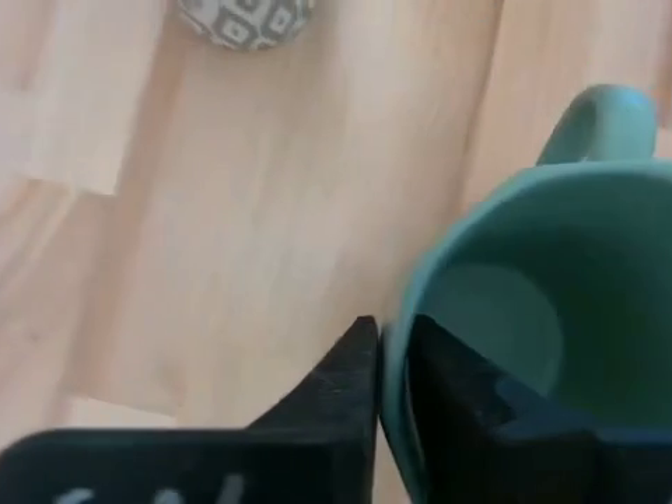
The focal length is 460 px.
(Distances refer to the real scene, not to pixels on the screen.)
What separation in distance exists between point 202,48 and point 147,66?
2.4 centimetres

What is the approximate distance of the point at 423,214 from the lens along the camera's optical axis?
0.184 meters

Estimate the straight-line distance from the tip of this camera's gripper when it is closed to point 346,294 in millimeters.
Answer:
73

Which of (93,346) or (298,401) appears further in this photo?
(93,346)

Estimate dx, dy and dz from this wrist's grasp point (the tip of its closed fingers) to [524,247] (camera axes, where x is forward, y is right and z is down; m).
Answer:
(0.019, 0.040, -0.021)

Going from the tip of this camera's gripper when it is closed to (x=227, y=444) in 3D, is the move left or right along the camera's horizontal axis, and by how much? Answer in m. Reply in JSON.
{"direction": "left", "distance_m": 0.023}

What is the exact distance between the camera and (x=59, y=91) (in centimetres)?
19.0

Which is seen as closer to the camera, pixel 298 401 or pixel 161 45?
pixel 298 401

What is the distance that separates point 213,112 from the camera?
0.189m

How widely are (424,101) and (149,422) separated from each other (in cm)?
16.9

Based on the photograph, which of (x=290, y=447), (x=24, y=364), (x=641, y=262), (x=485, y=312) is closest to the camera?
(x=290, y=447)

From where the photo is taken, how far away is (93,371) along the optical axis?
17.8 cm

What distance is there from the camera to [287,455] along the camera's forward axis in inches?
1.39

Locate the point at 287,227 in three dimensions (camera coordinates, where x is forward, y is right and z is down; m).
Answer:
(0.184, -0.019, -0.010)

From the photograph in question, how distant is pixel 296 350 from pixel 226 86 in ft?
0.369

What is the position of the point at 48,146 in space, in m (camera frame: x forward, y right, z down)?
(0.187, -0.117, -0.043)

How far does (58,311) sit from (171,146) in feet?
0.259

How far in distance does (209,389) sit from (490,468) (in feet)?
0.460

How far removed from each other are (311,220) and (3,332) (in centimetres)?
12.8

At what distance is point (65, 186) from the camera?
18.6cm

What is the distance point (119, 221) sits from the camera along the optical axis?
184 millimetres

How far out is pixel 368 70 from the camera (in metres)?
0.190

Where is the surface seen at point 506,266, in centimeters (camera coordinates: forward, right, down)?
(14.1, 5.4, 0.5)

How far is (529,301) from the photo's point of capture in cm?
14.2

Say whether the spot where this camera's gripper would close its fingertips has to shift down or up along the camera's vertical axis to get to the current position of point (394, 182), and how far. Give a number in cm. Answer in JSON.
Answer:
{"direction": "up", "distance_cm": 4.7}

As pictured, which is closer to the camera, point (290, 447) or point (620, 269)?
point (290, 447)

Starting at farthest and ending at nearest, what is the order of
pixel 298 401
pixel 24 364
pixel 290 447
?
pixel 24 364 > pixel 298 401 > pixel 290 447
